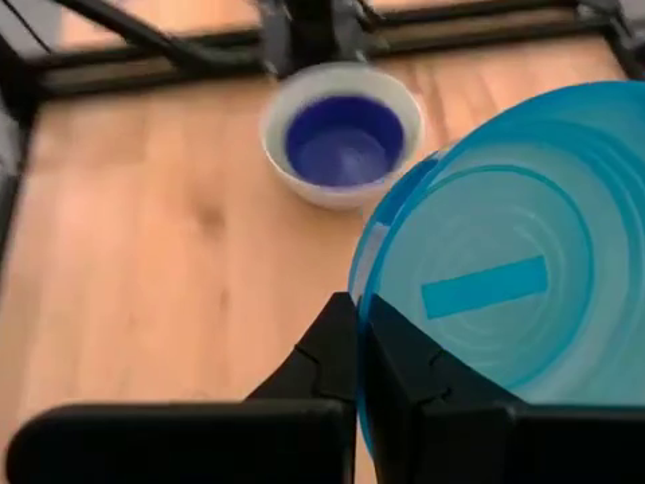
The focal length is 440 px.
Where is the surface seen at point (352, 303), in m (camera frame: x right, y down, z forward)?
(0.007, 0.014, 0.099)

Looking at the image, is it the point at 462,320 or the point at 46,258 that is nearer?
the point at 462,320

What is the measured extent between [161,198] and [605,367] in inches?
17.14

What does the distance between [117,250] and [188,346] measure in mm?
133

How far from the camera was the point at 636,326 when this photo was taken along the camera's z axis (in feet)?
0.457

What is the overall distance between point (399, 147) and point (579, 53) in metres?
0.293

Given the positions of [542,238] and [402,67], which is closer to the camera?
[542,238]

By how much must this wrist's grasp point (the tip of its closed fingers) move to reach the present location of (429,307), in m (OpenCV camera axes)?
(0.023, 0.001, 0.023)

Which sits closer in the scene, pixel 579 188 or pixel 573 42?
pixel 579 188

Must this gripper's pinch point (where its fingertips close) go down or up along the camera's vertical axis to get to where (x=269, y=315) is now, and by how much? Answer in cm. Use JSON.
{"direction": "down", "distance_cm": 5.0}

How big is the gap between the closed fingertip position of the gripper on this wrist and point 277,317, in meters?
0.307

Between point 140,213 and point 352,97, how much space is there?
0.850 feet

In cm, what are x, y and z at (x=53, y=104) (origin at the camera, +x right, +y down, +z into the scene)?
(-34.3, -17.5, 54.6)

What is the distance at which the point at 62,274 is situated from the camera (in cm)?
43.8

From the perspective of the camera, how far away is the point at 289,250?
0.437 meters

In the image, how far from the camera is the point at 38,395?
386mm

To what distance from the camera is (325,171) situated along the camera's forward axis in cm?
45.8

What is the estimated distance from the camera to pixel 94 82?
0.540 m

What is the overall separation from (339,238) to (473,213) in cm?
31.1

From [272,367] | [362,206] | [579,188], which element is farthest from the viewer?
[362,206]

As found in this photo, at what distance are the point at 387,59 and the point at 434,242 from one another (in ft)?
1.570

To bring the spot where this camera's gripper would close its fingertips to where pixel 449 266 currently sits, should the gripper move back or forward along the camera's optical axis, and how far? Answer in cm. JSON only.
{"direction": "forward", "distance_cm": 2.3}

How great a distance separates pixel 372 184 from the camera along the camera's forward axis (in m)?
0.404

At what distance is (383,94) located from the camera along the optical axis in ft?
1.505

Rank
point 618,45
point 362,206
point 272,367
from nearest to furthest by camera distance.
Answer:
1. point 272,367
2. point 362,206
3. point 618,45

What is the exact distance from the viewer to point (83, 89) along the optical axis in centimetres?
54.0

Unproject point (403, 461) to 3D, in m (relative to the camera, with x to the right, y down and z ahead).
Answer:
(0.013, 0.034, 0.068)
